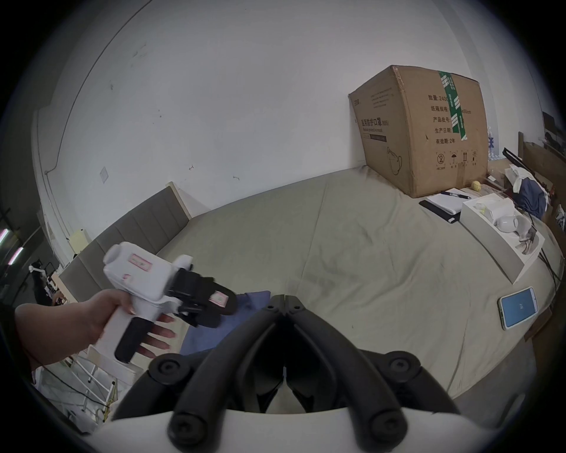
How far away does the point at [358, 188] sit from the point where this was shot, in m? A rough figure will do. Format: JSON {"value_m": 0.73}
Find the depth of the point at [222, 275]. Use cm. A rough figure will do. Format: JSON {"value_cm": 51}
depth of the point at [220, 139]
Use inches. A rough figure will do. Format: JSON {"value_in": 41}
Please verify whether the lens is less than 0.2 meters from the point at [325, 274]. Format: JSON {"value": false}
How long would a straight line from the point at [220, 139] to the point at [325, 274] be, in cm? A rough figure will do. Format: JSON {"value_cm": 112}
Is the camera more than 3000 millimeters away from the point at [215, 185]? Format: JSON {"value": false}
